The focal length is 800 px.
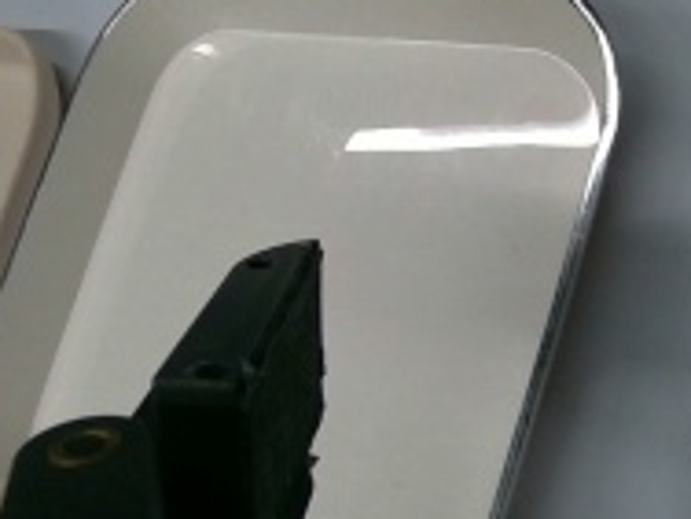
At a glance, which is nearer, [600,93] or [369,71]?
[600,93]

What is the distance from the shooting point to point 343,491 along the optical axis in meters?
0.162

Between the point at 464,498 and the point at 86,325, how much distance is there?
12.1 cm

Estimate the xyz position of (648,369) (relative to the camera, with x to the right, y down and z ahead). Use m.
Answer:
(0.053, 0.019, 0.136)

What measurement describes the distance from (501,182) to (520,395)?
0.042 meters

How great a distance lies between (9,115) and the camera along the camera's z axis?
0.263 m

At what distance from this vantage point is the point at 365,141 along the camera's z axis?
0.590ft

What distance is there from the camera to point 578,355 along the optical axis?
14.3cm

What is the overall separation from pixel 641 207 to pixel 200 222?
4.32 inches

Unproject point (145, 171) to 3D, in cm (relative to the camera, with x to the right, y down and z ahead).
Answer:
(-5.3, -2.4, 22.2)

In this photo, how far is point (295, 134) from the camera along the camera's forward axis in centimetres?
19.3

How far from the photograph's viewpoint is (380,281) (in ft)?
0.554

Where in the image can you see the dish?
(336, 296)

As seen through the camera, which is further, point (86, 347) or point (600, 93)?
point (86, 347)

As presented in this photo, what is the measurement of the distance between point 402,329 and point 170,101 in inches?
4.01

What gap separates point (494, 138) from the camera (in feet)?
0.524

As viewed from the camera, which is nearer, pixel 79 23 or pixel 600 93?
pixel 600 93

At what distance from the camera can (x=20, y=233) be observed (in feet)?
0.724
